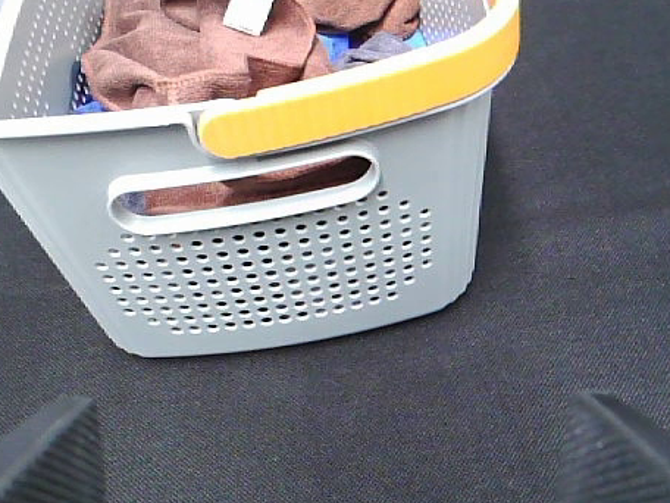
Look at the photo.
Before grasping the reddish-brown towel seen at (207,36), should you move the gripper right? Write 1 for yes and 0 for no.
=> 0
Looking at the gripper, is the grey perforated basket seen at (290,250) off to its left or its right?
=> left
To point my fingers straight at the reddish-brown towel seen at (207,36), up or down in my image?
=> up
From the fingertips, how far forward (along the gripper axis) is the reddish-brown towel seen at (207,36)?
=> 40.6 cm
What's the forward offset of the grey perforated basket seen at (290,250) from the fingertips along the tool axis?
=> 23.8 cm
